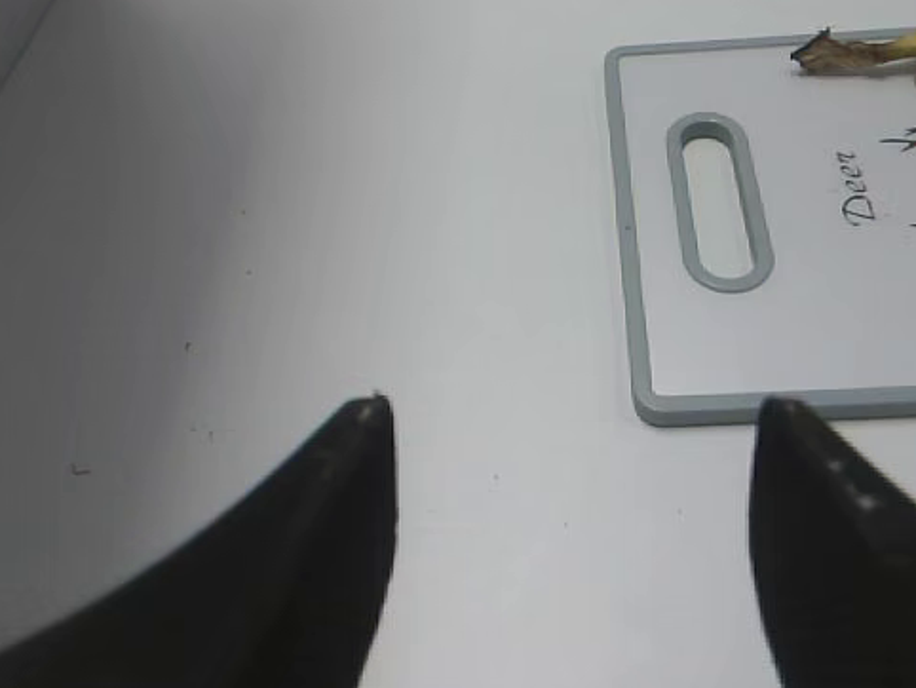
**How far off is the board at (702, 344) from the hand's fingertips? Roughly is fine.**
0.28 m

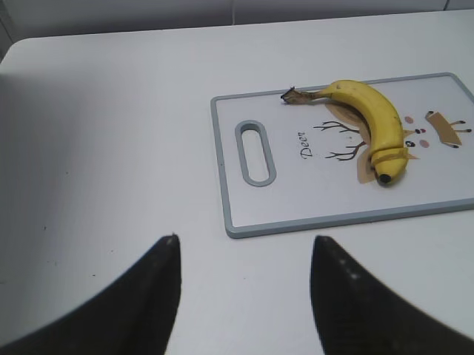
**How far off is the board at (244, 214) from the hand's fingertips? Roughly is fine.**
0.27 m

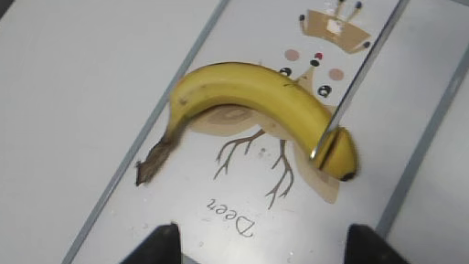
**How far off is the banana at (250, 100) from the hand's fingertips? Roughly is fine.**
0.25 m

